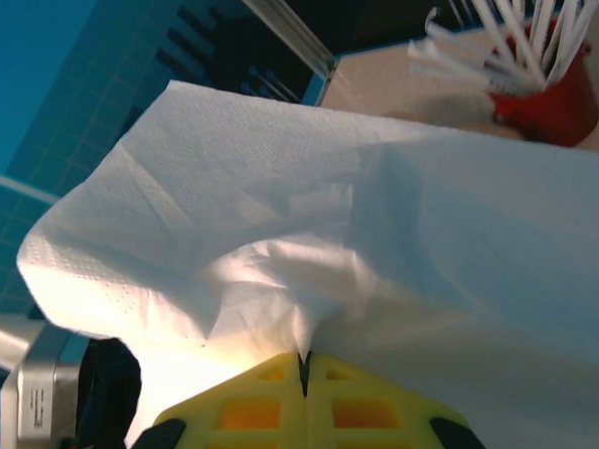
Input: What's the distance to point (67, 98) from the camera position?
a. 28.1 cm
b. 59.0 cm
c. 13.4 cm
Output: b
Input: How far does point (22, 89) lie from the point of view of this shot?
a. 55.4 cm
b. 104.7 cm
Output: a
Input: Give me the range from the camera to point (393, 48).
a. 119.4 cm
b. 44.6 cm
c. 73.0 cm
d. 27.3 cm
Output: c
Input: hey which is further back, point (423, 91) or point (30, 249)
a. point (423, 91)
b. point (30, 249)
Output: a
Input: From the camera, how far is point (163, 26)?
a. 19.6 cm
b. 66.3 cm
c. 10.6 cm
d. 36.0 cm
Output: b
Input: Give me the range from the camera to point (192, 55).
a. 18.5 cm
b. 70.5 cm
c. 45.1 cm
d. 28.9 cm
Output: b
